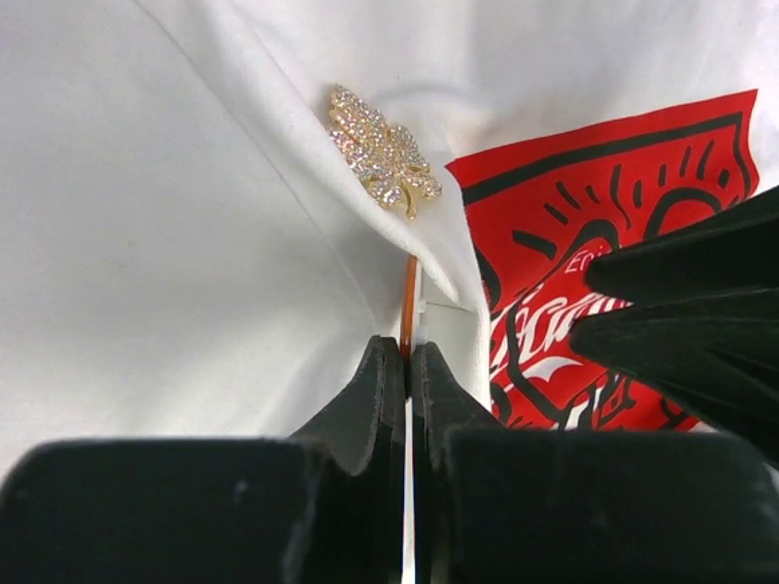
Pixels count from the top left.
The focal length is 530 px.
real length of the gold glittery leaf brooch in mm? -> 43 millimetres.
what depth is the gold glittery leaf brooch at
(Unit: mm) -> It's roughly 155 millimetres from the lens.
